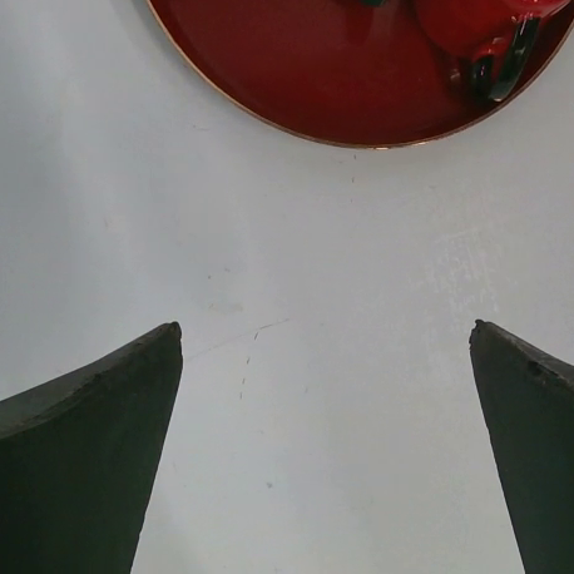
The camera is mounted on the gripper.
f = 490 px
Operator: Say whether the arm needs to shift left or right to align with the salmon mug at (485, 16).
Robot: Right.
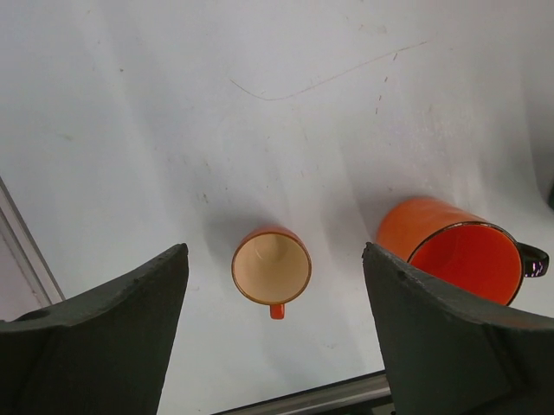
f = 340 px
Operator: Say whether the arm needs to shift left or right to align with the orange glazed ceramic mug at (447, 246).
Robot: Right.
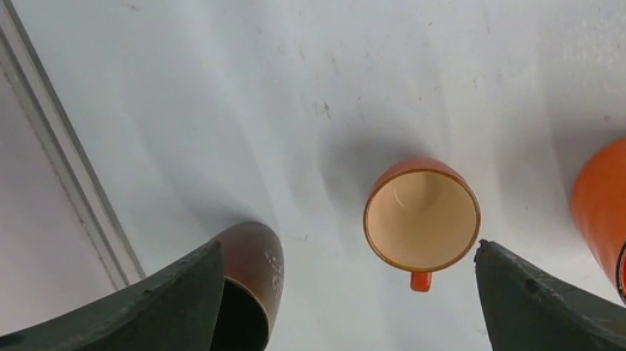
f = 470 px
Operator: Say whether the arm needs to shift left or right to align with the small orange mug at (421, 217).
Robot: Right.
